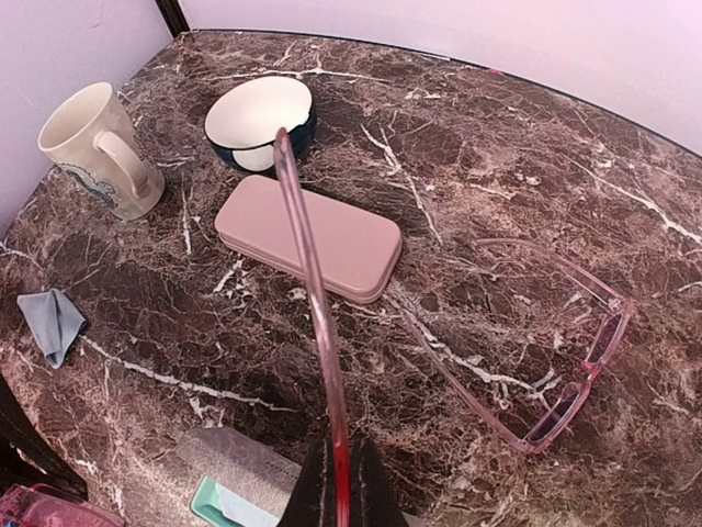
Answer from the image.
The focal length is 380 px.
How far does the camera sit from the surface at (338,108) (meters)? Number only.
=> 0.420
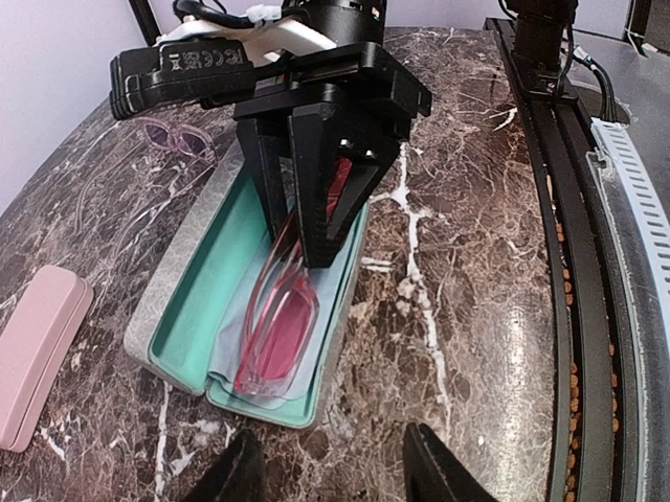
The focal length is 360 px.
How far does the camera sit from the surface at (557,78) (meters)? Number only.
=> 0.327
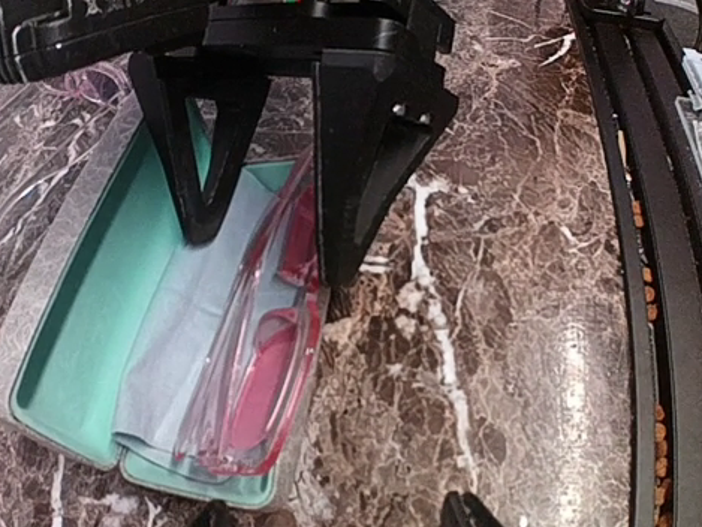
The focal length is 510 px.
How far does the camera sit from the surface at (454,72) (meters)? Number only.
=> 0.307
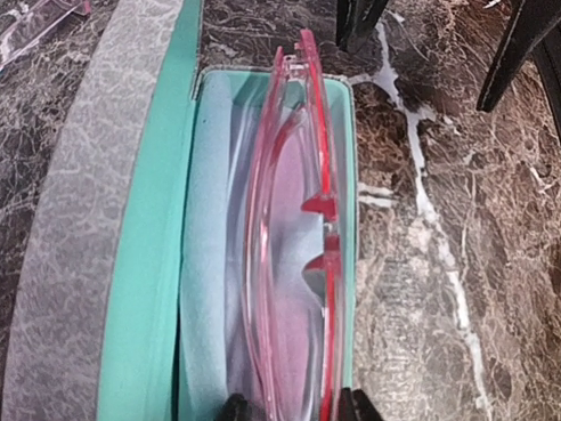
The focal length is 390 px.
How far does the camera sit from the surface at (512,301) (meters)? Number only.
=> 0.146
